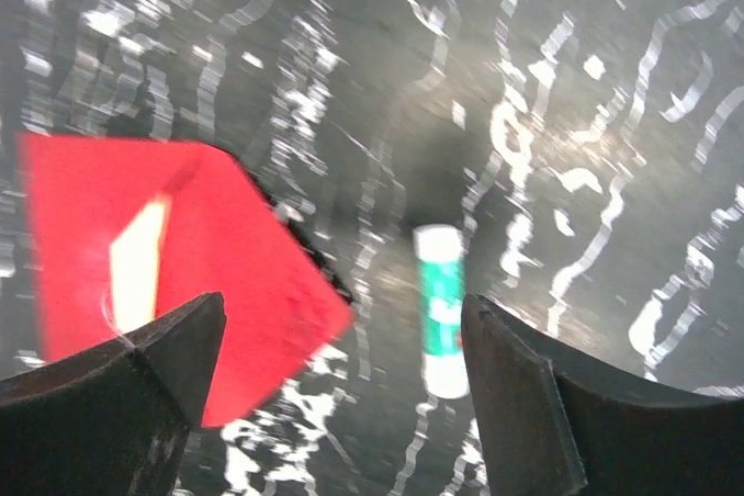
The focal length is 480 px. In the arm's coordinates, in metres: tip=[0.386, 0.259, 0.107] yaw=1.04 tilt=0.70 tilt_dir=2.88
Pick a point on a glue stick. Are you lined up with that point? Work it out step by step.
Glue stick: pixel (439, 244)
Going straight down, the gripper lands at: (386, 246)
Offset right in the image: about 0.027 m
Offset up in the image: about 0.005 m
Image right, in the arm's axes = (cos(yaw), sin(yaw)) = (cos(1.04), sin(1.04)) = (0.506, 0.862)
Image up, in the arm's axes = (-sin(yaw), cos(yaw)) = (-0.862, 0.506)
Move = offset right * image right + offset up * image up = 0.027 * (0.506, 0.862) + 0.005 * (-0.862, 0.506) = (0.009, 0.026) m
Goal = tip + move = (0.386, 0.259) + (0.009, 0.026) = (0.395, 0.285) m
Distance to move = sqrt(0.009^2 + 0.026^2) = 0.028 m
Lined up (within 0.02 m)? 0.028 >= 0.02, so no
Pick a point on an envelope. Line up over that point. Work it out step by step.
Envelope: pixel (158, 229)
Going straight down, the gripper lands at: (386, 246)
Offset right in the image: about -0.125 m
Offset up in the image: about 0.005 m
Image right, in the arm's axes = (cos(yaw), sin(yaw)) = (cos(1.04), sin(1.04)) = (0.506, 0.862)
Image up, in the arm's axes = (-sin(yaw), cos(yaw)) = (-0.862, 0.506)
Move = offset right * image right + offset up * image up = -0.125 * (0.506, 0.862) + 0.005 * (-0.862, 0.506) = (-0.068, -0.105) m
Goal = tip + move = (0.386, 0.259) + (-0.068, -0.105) = (0.318, 0.154) m
Distance to move = sqrt((-0.068)^2 + (-0.105)^2) = 0.125 m
Lined up before the move (within 0.02 m)? 0.125 >= 0.02, so no
